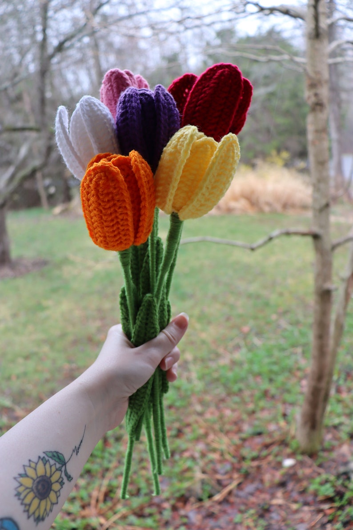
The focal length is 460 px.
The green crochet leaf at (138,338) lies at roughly 0.454 m from the camera.
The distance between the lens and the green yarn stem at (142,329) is 0.446 m.
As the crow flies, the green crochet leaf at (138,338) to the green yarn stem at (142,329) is 0.014 m.
